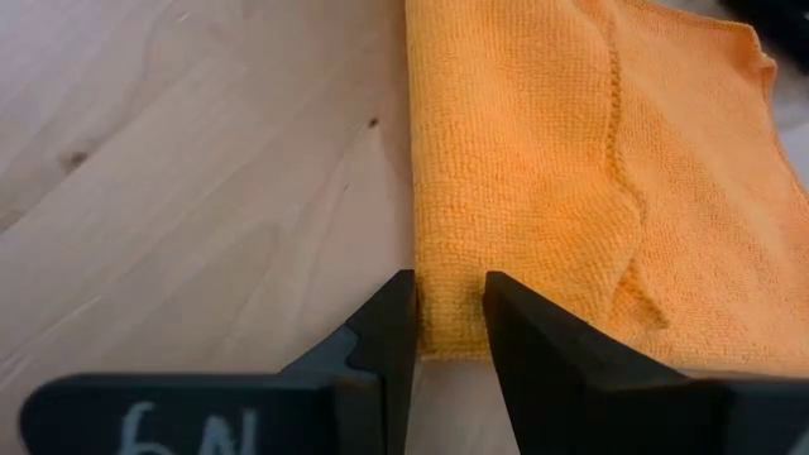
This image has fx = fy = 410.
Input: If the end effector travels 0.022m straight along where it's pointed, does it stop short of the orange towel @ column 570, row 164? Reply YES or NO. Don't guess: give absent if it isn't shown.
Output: YES
